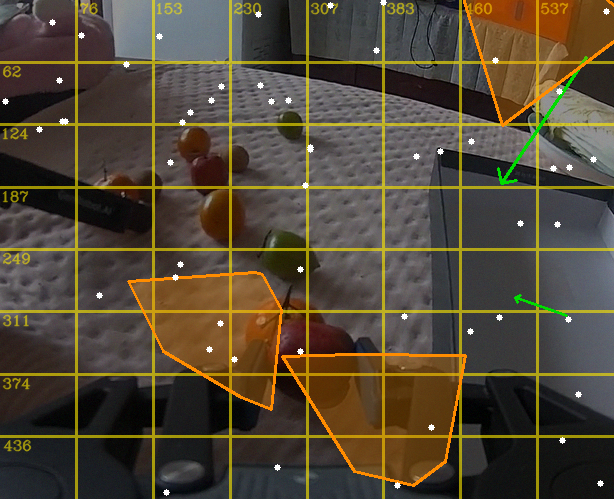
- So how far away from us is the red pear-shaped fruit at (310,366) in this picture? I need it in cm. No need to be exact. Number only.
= 12
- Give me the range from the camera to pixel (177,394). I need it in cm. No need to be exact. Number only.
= 8
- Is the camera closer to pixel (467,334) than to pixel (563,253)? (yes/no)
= yes
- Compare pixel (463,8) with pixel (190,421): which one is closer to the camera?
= pixel (190,421)
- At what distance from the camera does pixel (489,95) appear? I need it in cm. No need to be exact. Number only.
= 158
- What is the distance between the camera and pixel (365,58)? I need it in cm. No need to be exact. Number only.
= 174
